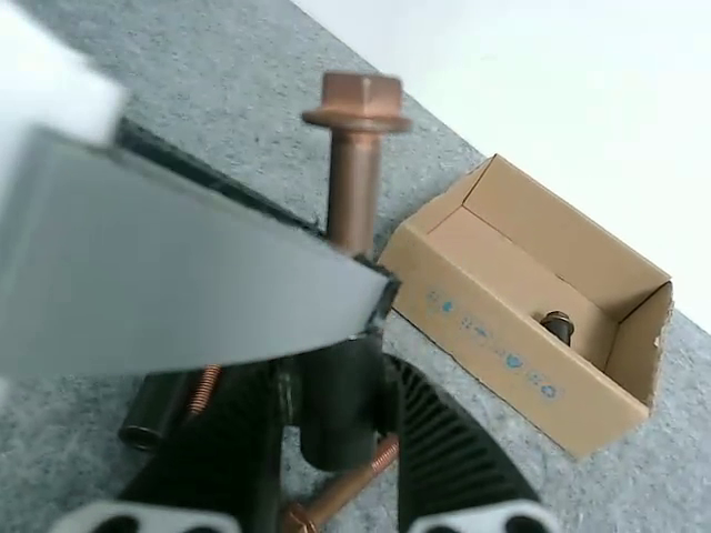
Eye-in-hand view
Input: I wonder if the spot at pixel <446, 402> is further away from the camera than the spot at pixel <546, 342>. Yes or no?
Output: No.
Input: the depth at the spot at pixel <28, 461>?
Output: Approx. 17.0 centimetres.
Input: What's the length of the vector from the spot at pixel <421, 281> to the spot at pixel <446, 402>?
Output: Approx. 16.5 centimetres.
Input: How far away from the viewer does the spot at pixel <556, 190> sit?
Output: Approx. 45.4 centimetres.
